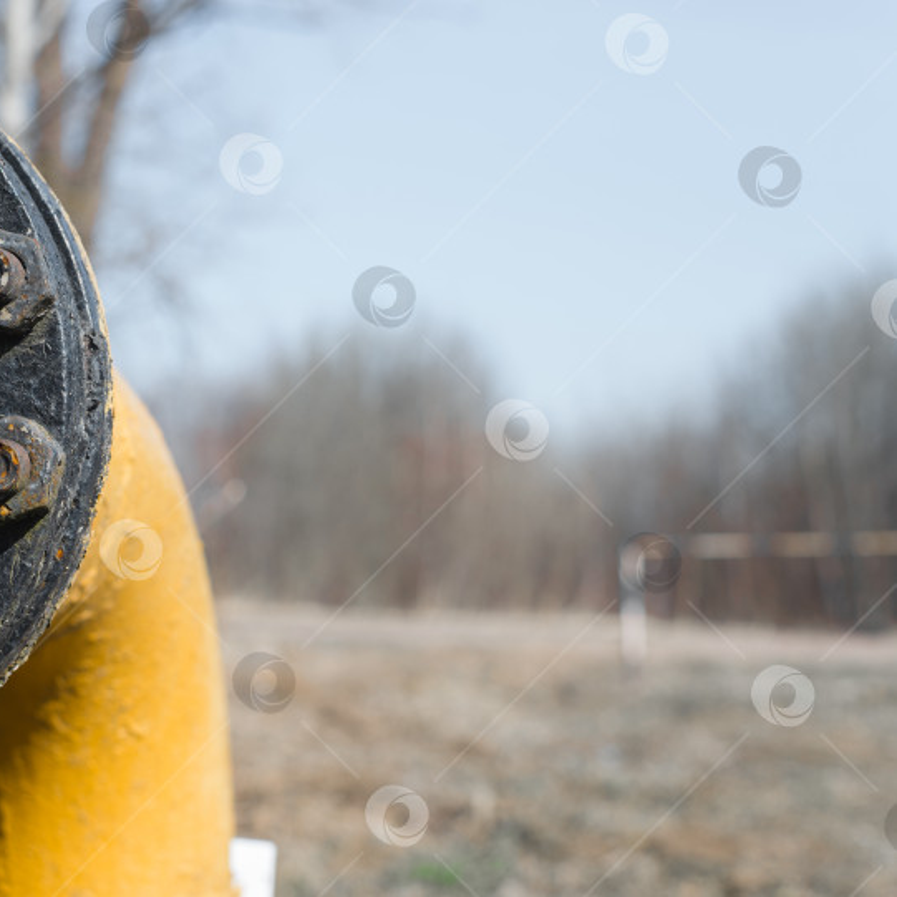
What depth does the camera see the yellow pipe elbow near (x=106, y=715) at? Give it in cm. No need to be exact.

92

